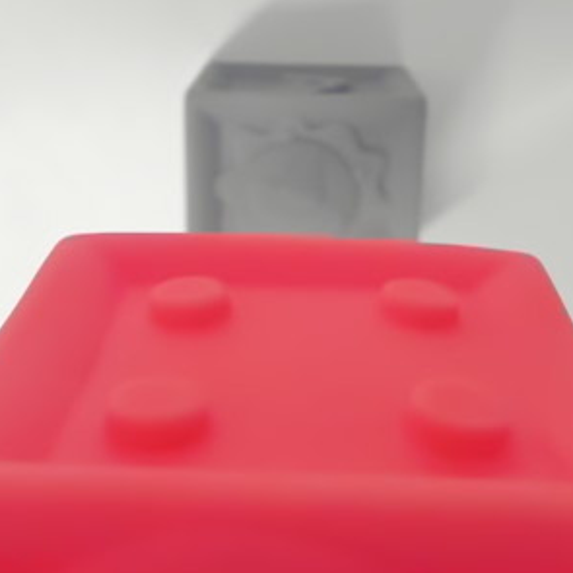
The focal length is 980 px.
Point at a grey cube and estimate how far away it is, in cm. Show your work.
Location: (298, 148)
Edge pixels: (188, 147), (423, 152)
Size in pixels = √((423 − 188)² + (152 − 147)²) = 235 px
Actual size ≈ 5.3 cm
Depth = focal length × actual size ÷ size in pixels = 980 × 5.3 ÷ 235 = 22.1 cm
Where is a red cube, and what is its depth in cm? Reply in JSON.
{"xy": [237, 472], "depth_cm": 6.7}
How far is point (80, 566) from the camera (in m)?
0.07
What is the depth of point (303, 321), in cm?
9.0
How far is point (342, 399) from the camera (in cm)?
7.7
